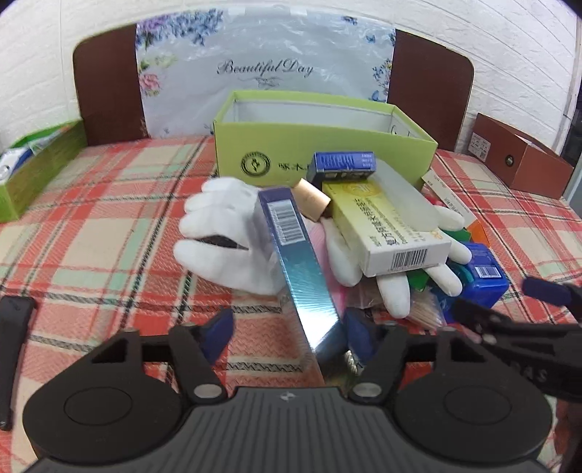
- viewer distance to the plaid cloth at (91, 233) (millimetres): 258
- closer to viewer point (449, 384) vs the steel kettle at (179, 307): not in frame
